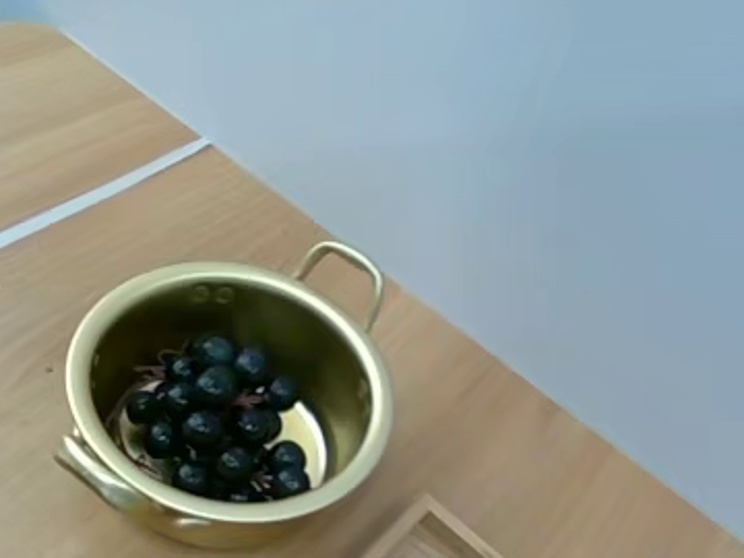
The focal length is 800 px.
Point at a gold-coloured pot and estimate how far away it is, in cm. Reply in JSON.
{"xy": [164, 306], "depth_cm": 44.4}
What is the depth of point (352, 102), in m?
0.523
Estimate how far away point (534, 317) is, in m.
0.518
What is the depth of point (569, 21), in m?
0.404
